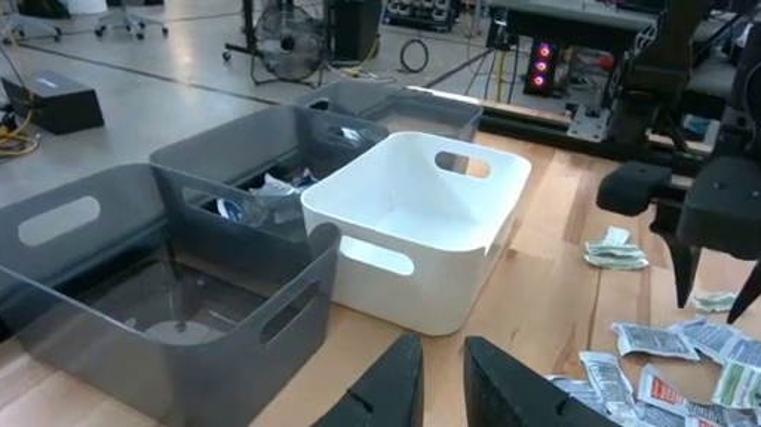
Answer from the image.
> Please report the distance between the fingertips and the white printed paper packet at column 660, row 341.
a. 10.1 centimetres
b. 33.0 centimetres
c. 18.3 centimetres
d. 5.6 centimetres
b. 33.0 centimetres
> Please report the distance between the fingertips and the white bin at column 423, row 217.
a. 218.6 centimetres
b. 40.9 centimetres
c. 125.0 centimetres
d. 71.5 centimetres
b. 40.9 centimetres
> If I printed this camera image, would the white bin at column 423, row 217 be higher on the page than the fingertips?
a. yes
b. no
a. yes
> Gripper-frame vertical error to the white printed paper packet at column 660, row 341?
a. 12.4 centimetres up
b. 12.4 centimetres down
b. 12.4 centimetres down
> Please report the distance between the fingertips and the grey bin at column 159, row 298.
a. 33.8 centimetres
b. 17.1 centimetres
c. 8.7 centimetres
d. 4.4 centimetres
a. 33.8 centimetres
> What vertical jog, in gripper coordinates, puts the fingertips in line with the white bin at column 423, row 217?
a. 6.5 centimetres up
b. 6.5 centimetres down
b. 6.5 centimetres down
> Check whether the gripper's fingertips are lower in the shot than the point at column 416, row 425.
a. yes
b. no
b. no
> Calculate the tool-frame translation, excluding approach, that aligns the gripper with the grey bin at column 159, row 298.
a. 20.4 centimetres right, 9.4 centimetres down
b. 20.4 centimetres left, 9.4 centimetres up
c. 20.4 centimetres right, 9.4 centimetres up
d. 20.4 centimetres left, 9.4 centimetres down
d. 20.4 centimetres left, 9.4 centimetres down
